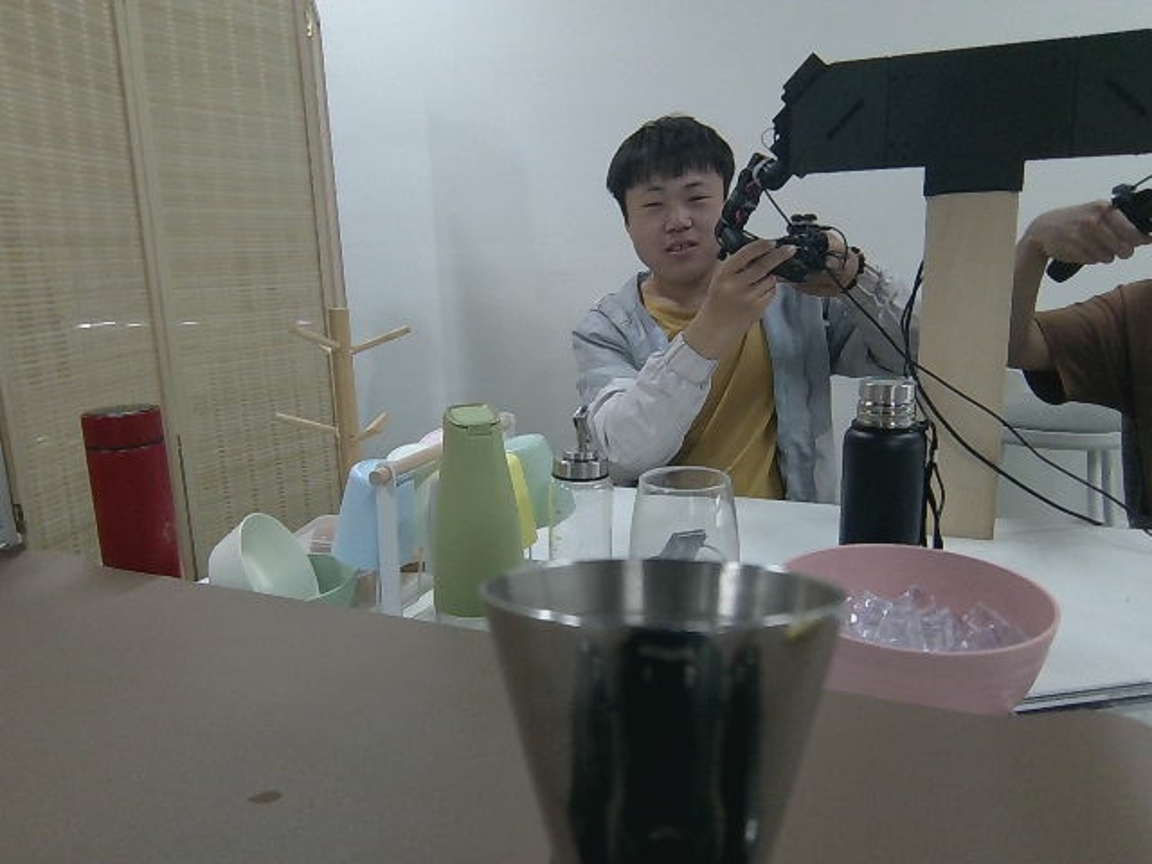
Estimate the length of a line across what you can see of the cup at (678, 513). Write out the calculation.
True size ≈ 6.9 cm
Edge pixels: (632, 513), (735, 513)
Size in pixels = 735 − 632 = 103 px
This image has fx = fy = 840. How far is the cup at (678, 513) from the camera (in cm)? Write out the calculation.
Depth = focal length × true size ÷ size in pixels = 840 × 6.9 ÷ 103 = 56.3 cm
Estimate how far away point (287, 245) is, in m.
1.75
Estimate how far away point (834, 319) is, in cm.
129.1
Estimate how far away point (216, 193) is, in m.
1.60
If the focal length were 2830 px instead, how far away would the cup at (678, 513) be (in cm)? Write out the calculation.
Depth = focal length × true size ÷ size in pixels = 2830 × 6.9 ÷ 103 = 189.6 cm
